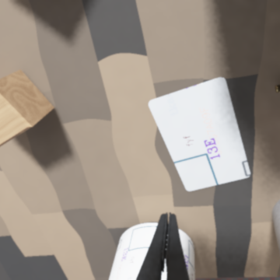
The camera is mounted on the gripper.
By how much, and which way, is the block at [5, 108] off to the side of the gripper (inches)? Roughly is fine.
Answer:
4 inches to the left
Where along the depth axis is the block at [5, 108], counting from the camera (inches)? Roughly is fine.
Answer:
6 inches
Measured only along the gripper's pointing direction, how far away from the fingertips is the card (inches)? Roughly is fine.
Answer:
3 inches
